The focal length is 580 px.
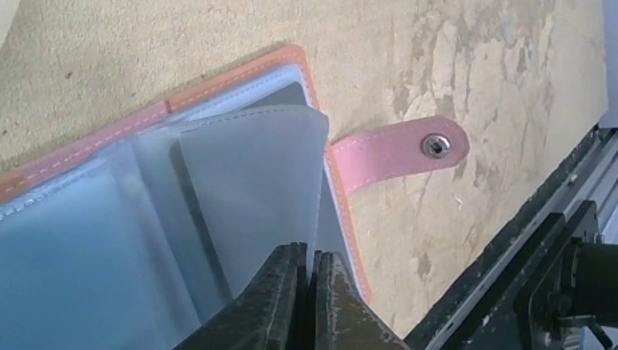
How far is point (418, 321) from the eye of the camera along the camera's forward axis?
0.27 m

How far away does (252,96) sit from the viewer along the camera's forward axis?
7.09 inches

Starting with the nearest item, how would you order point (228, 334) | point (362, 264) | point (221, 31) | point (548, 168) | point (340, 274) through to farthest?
point (228, 334) → point (340, 274) → point (221, 31) → point (362, 264) → point (548, 168)

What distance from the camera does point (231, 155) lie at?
15.7 cm

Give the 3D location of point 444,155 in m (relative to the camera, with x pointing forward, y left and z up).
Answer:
(0.206, -0.049, 0.007)

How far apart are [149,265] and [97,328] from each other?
0.02 m

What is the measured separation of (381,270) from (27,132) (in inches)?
6.16

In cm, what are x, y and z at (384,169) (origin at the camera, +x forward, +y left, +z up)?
(21.9, -2.9, 0.2)

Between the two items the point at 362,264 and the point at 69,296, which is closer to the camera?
the point at 69,296

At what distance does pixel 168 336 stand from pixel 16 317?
0.138ft

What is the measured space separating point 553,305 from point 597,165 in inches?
8.70

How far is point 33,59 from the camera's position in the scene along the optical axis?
5.06 inches

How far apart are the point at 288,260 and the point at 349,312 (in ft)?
0.11

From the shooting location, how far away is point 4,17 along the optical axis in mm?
96

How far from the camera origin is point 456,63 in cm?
30.0

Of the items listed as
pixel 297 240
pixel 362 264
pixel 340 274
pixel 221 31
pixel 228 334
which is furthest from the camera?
pixel 362 264

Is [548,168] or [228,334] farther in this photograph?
[548,168]

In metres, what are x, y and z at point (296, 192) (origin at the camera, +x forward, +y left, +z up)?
(0.150, 0.003, -0.004)

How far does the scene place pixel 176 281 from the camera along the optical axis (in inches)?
6.24

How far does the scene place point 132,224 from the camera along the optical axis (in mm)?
147

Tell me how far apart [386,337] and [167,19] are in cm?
10.7

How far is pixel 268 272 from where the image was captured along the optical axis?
0.12m

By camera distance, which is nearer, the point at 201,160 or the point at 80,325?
the point at 80,325
